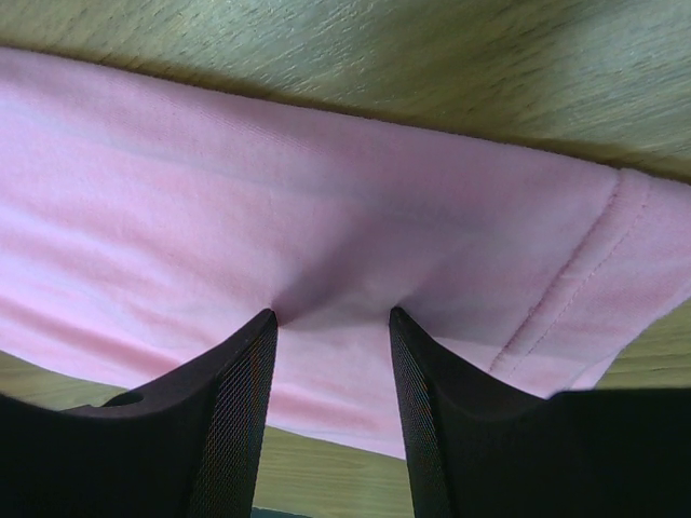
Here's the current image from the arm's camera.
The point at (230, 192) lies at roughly 12.3 centimetres from the camera.
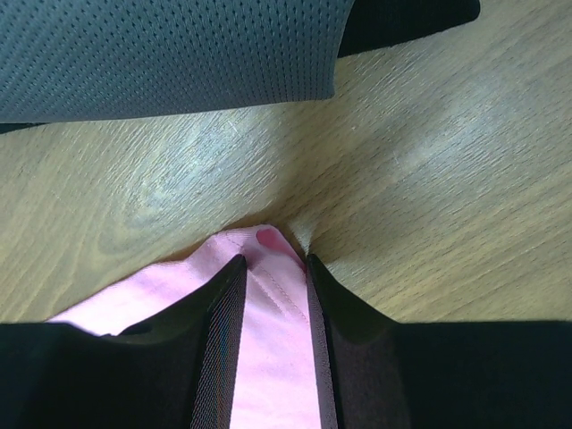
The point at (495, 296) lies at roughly 14.8 centimetres from the camera.
